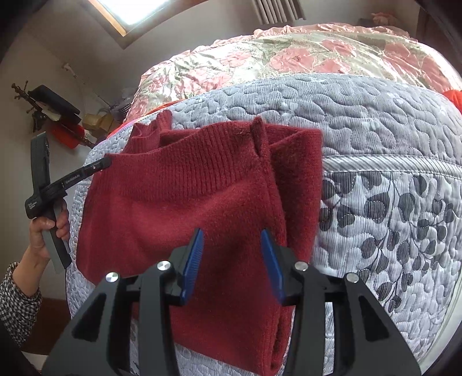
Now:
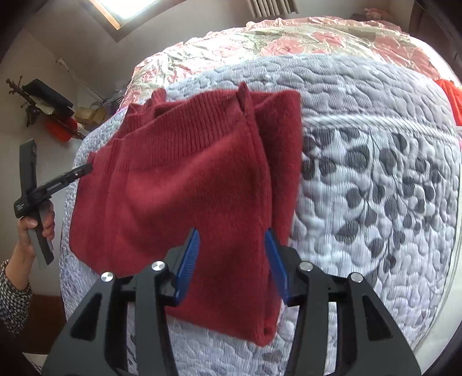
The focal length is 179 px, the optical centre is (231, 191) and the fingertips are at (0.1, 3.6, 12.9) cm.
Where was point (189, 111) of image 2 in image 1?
[198, 145]
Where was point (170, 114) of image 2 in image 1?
[177, 146]
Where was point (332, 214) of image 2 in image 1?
[345, 265]
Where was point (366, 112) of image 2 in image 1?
[390, 153]
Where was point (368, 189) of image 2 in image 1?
[383, 237]
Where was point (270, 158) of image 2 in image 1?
[286, 209]
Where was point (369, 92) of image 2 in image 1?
[394, 128]
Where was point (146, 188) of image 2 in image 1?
[152, 222]
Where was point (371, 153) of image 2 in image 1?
[391, 201]
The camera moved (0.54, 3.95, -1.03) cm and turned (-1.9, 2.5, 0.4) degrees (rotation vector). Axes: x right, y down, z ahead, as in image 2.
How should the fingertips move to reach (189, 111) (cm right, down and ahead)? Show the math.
In image 1: (198, 145)
Lens distortion: too large to triangulate
Depth ~ 19.2 cm
Right of the camera ~ -4.9 cm
Down from the camera ~ -9.4 cm
Offset = (right, down, depth) - fingertips = (-4.9, -9.4, 19.2) - (0.1, 3.6, 12.9) = (-5.0, -13.0, 6.3) cm
Between the fingers? no
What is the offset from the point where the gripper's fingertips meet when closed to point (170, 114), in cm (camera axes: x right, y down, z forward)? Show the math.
In image 1: (177, 146)
Lens distortion: too large to triangulate
Depth ~ 20.5 cm
Right of the camera ~ -7.8 cm
Down from the camera ~ -9.8 cm
Offset = (right, down, depth) - fingertips = (-7.8, -9.8, 20.5) - (0.1, 3.6, 12.9) = (-7.9, -13.4, 7.6) cm
Between the fingers? no
